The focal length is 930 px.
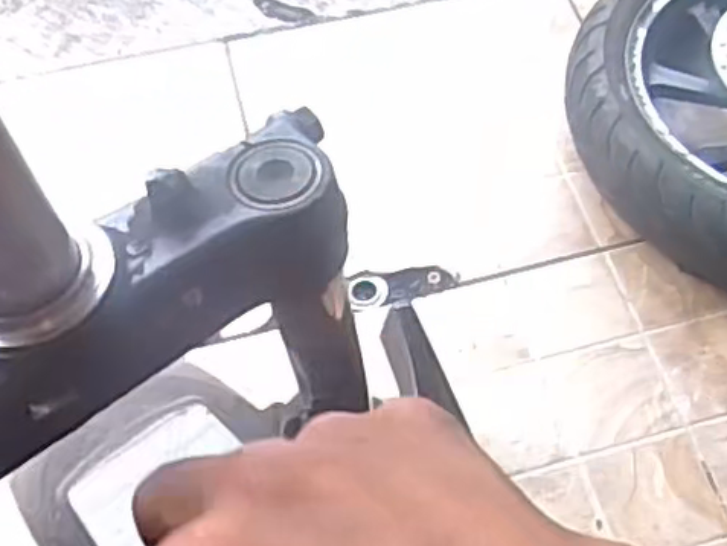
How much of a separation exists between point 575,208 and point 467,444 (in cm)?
73.8

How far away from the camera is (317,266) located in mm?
341

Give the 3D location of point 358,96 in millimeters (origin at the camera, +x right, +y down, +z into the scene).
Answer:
(0, -192, 1056)

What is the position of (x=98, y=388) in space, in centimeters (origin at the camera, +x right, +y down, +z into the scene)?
(-7.9, 3.6, 29.3)

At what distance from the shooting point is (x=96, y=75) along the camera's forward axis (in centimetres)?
110.9

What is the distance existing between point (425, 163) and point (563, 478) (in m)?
0.384

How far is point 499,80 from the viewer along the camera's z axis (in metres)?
1.060

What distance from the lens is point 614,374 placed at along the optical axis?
2.687ft

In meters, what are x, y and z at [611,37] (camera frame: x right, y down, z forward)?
(0.254, -0.237, 0.937)

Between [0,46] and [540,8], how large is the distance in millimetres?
626

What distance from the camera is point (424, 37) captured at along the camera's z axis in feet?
3.665

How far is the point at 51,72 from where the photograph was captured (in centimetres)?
111.8

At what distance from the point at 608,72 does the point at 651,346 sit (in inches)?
10.87

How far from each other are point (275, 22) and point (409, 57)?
17.0 centimetres

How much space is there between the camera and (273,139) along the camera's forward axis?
330 mm

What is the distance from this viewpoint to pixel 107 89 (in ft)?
3.575

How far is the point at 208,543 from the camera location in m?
0.192

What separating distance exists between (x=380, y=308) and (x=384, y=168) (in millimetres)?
192
